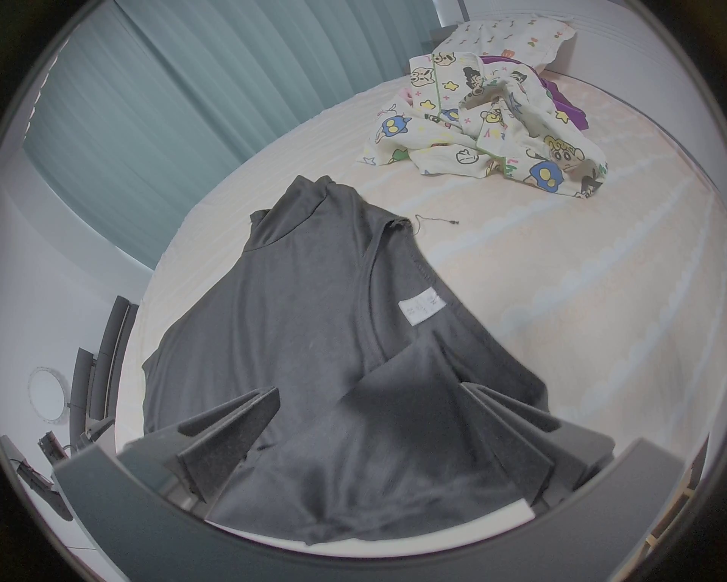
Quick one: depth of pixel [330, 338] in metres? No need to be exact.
0.16 meters

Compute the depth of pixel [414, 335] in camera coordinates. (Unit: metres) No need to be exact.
0.13 meters

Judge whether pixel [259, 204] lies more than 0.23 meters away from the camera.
yes

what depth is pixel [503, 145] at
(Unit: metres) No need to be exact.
0.15 meters

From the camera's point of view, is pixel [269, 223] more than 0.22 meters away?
yes

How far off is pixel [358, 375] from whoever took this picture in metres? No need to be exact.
0.14 meters

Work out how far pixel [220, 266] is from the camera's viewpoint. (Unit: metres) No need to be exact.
0.32 meters

